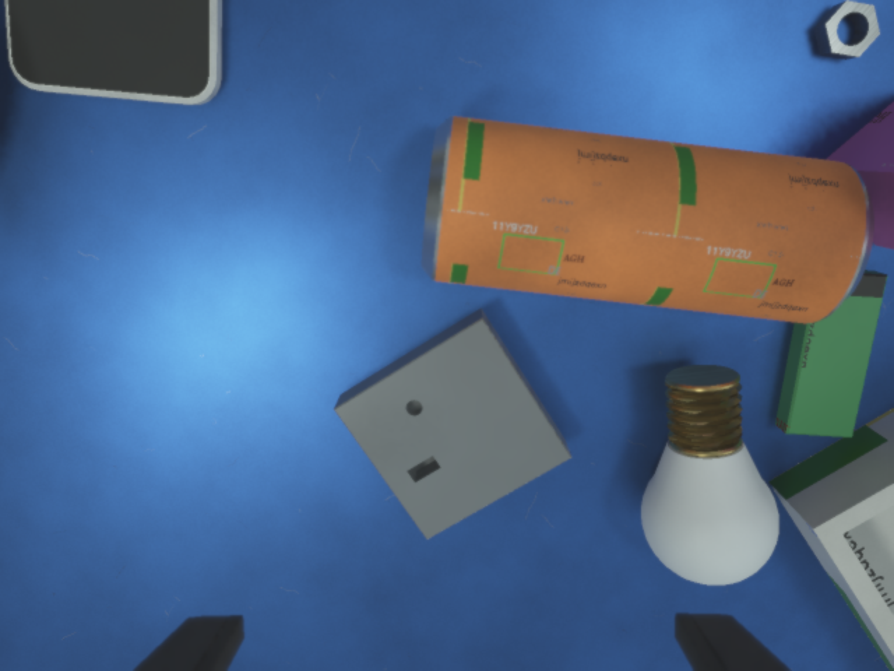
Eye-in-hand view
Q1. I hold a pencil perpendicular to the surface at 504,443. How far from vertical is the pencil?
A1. 0°

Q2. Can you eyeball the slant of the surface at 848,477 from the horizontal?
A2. 90°

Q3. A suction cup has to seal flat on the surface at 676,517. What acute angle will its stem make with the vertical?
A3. 51°

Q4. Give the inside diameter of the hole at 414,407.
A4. 0.006 metres

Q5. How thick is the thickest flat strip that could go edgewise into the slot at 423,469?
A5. 0.006 metres

